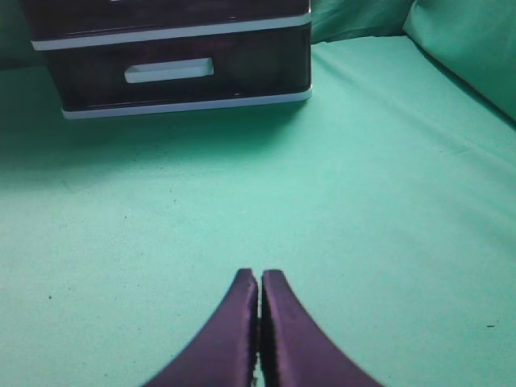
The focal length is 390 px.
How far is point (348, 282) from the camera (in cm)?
27.8
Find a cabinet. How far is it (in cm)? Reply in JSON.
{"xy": [185, 101], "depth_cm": 49.8}
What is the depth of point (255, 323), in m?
0.096
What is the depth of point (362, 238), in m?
0.308
